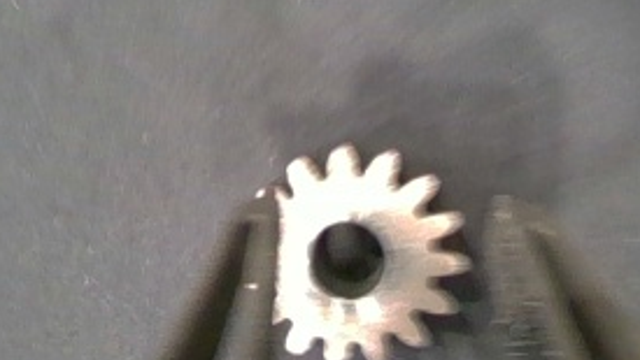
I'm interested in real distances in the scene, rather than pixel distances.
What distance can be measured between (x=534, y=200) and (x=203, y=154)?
74mm

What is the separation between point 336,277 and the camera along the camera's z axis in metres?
0.15

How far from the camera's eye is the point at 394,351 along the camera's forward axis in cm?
17.1

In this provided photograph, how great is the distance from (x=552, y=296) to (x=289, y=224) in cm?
6.0

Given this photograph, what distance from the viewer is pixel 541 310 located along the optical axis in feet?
0.32

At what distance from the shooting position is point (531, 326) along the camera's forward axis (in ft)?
0.33

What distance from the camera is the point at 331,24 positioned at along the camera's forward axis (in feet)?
0.55

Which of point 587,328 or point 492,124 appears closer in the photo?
point 587,328

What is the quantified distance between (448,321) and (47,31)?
11.1cm

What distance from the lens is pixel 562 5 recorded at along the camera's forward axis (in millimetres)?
164

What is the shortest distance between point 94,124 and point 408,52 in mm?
72

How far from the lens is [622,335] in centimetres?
9.2

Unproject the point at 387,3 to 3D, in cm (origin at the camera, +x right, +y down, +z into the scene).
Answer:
(1.5, -3.8, 16.6)

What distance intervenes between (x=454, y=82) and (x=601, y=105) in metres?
0.03

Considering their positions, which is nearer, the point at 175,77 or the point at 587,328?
the point at 587,328

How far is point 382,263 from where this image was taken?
14.9 cm

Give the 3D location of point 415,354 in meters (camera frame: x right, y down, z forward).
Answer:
(0.022, 0.040, 0.171)

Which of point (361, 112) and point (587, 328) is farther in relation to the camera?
point (361, 112)

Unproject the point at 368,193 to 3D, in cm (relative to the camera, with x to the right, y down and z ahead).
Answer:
(0.9, 0.3, 14.5)

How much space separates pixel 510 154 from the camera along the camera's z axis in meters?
0.17
